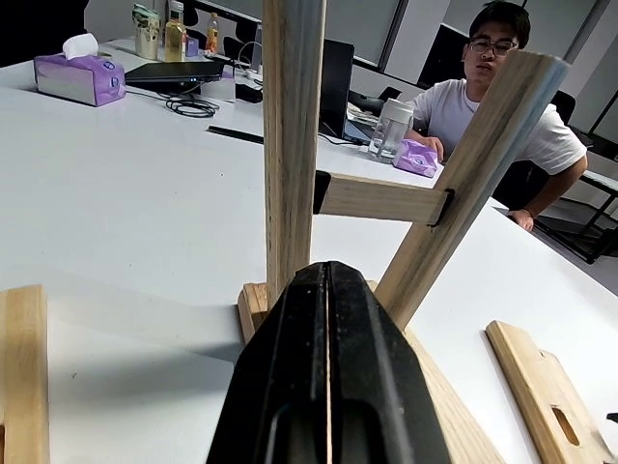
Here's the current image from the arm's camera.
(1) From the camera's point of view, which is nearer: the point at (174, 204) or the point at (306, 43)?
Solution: The point at (306, 43) is the nearer one.
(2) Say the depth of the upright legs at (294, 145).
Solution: 130 mm or so.
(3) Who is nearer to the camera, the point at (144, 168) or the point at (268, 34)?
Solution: the point at (268, 34)
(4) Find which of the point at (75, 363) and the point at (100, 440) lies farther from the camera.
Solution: Looks like the point at (75, 363).
